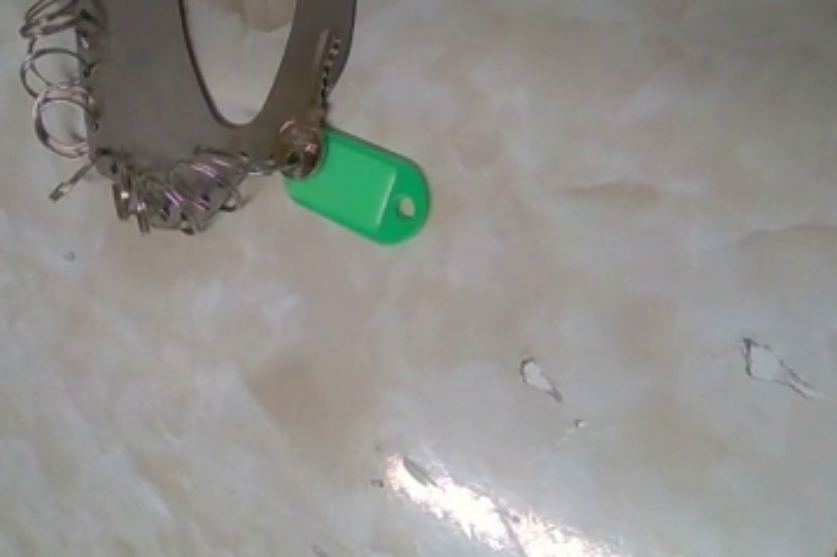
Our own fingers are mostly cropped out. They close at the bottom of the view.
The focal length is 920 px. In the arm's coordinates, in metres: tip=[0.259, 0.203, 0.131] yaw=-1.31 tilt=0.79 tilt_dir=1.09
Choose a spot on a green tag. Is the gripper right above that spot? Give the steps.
Green tag: at (364, 187)
Spot straight below the gripper: (729, 399)
Offset right in the picture ≈ -0.092 m
Offset up in the picture ≈ 0.048 m
Picture right, in the arm's axes = (cos(yaw), sin(yaw)) = (cos(-1.31), sin(-1.31)) = (0.258, -0.966)
Picture up, in the arm's axes = (-sin(yaw), cos(yaw)) = (0.966, 0.258)
Move = offset right × picture right + offset up × picture up = -0.092 × (0.258, -0.966) + 0.048 × (0.966, 0.258) = (0.023, 0.101) m
New position = tip + move = (0.259, 0.203) + (0.023, 0.101) = (0.282, 0.304) m
Distance to move = √(0.023² + 0.101²) = 0.104 m
Lined up (within 0.02 m)? 0.104 ≥ 0.02, so no
